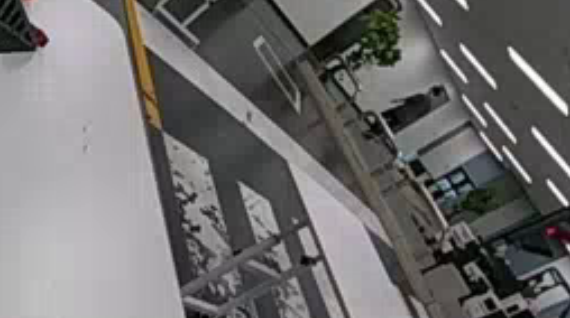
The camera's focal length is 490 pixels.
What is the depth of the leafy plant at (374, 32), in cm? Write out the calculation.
Physical span ≈ 81.0 cm
Endpoints: (374, 10), (374, 63)
Apparent span = 63 − 10 = 53 px
Depth = focal length × physical span ÷ apparent span = 490 × 81.0 ÷ 53 = 748.9 cm
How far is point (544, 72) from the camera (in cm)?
566.3
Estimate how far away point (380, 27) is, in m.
7.508
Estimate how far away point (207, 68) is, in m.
3.945
